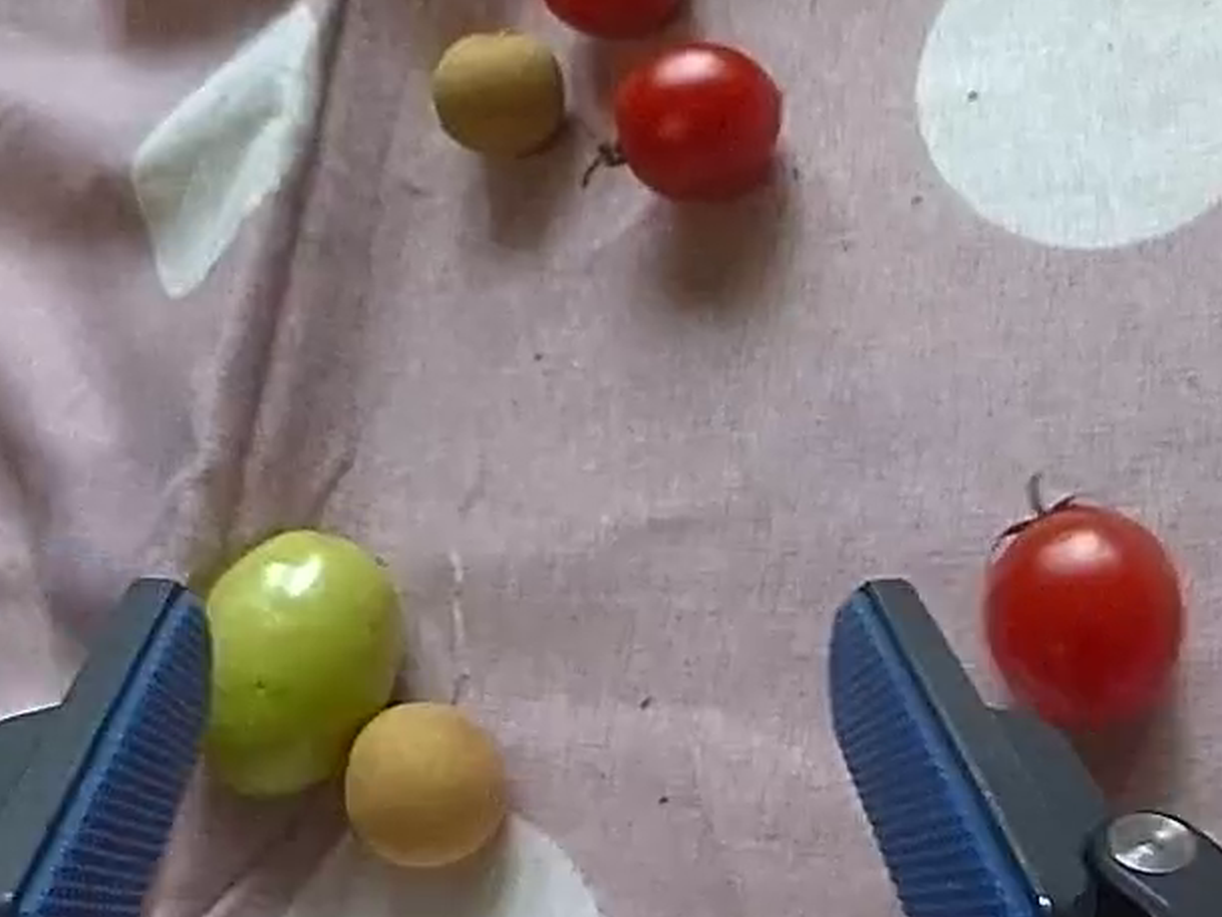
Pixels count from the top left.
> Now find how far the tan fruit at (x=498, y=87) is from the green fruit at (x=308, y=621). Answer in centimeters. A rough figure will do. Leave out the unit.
11
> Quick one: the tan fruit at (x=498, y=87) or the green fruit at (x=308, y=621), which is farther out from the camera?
tan fruit
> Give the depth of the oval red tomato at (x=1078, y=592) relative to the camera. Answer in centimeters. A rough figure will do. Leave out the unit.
14
